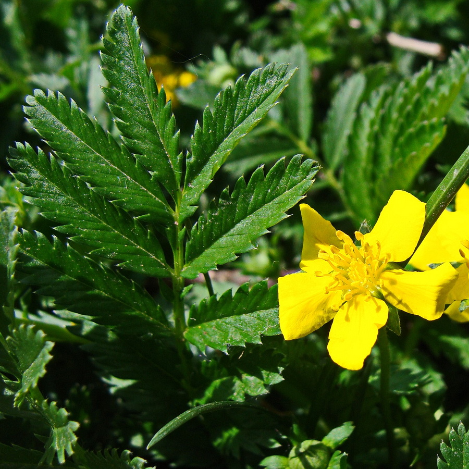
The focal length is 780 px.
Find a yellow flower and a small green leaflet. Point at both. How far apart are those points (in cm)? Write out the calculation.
Yellow flower: at (359, 280), depth ≈ 9.8 cm
Small green leaflet: at (230, 126), depth ≈ 9.9 cm
Offset across the image ≈ 2.5 cm
Depth offset = 9.9 - 9.8 = 0.1 cm
Distance = √(offset across the image² + depth offset²) = √(2.5² + 0.1²) = 2.5 cm
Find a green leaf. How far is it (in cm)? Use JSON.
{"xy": [140, 102], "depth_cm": 9.9}
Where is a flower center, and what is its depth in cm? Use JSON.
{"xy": [354, 267], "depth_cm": 9.8}
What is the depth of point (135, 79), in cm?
9.9
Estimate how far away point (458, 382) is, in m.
0.143
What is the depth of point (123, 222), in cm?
10.0
